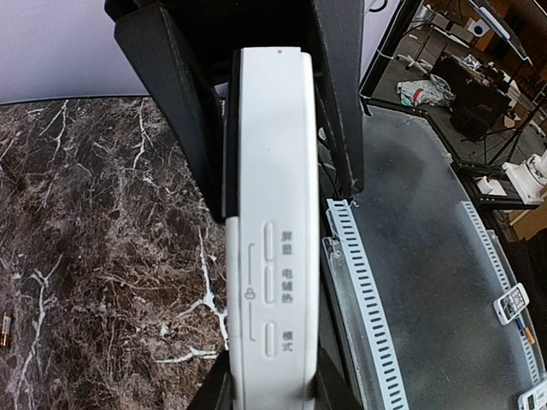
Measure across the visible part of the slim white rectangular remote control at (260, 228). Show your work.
Real size ≈ 2.4 cm
Edges: (226, 229), (318, 227)
Size in pixels = √((318 − 226)² + (229 − 227)²) = 92 px
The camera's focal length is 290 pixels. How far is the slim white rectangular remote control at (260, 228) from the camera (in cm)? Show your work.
Depth = focal length × real size / size in pixels = 290 × 2.4 / 92 = 7.6 cm
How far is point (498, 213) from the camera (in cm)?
60.6
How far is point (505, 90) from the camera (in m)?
2.775
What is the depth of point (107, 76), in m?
0.529
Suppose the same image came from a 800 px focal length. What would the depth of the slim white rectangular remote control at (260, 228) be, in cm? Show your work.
Depth = focal length × real size / size in pixels = 800 × 2.4 / 92 = 20.9 cm
